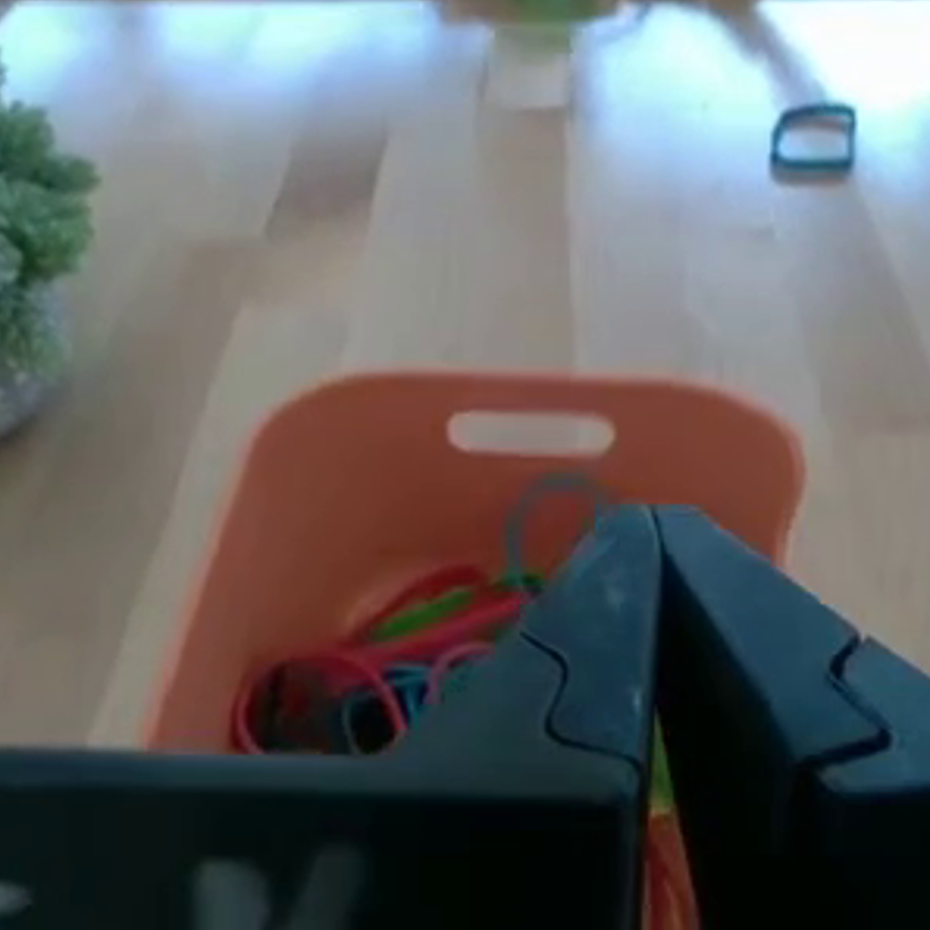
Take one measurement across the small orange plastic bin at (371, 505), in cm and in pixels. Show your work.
True span: about 14.6 cm
Opposite edges: (193, 595), (750, 404)
Span in pixels = sqrt((750 - 193)^2 + (595 - 404)^2) = 589 px
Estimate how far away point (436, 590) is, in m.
0.314
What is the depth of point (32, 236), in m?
0.321
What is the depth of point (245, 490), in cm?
25.0
